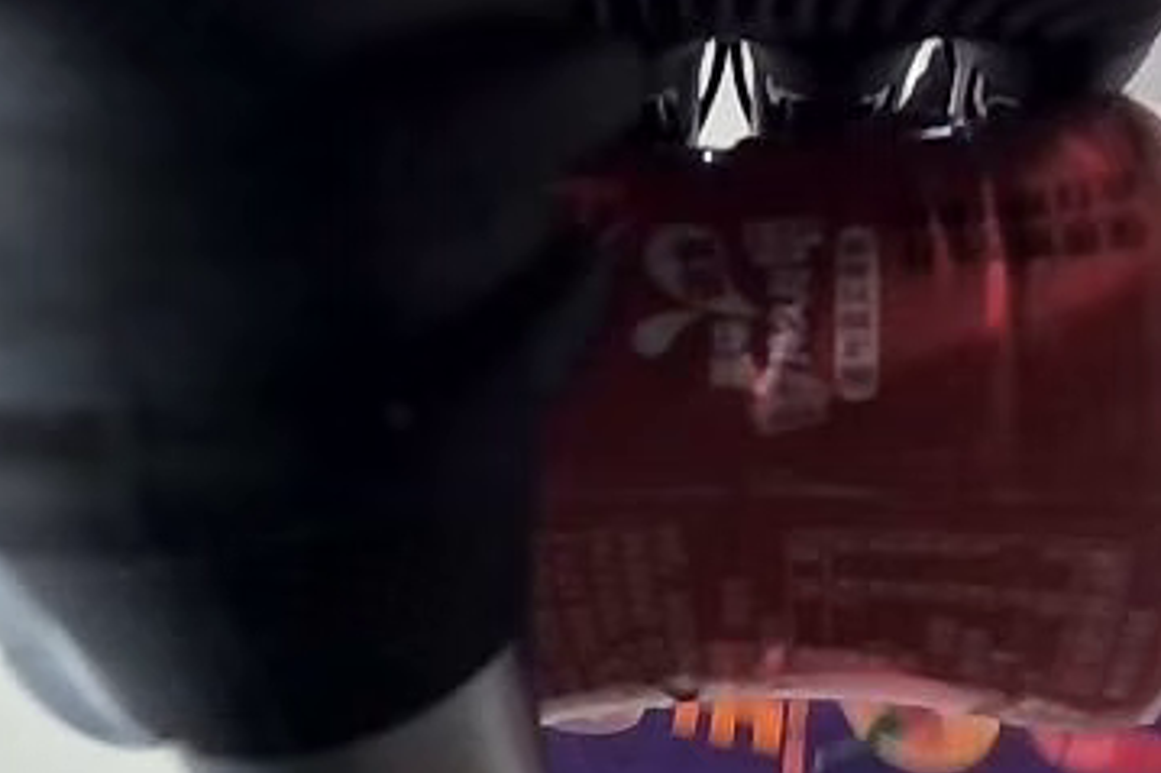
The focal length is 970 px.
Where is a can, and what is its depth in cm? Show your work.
Position in the image: (894, 441)
Edges: (889, 699), (893, 130)
Span in the image = √((893 − 889)² + (699 − 130)²) = 569 px
Physical span ≈ 5.2 cm
Depth = focal length × physical span / span in the image = 970 × 5.2 / 569 = 8.9 cm
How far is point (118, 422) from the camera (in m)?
0.052
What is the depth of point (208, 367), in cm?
5.1
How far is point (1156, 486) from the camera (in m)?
0.082
